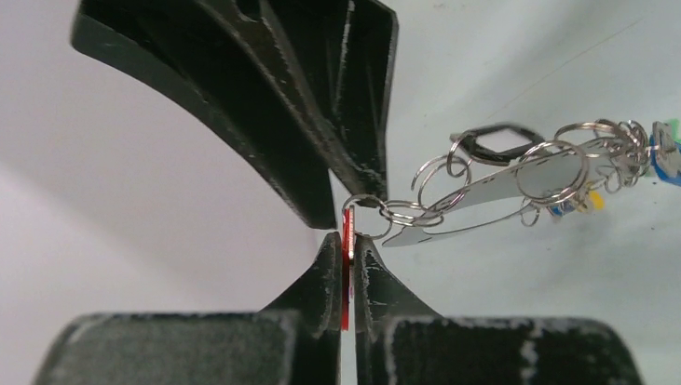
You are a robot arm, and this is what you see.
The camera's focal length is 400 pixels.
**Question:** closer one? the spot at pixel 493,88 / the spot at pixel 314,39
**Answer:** The spot at pixel 314,39 is closer.

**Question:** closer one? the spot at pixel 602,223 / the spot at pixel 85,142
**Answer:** The spot at pixel 602,223 is closer.

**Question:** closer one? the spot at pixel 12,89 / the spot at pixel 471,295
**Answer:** The spot at pixel 471,295 is closer.

